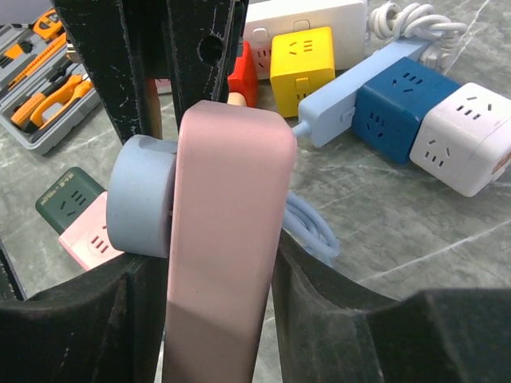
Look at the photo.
Input: Check whether the plug near <477, 128> sits less than 6.3 inches away from the jaw tips.
Output: No.
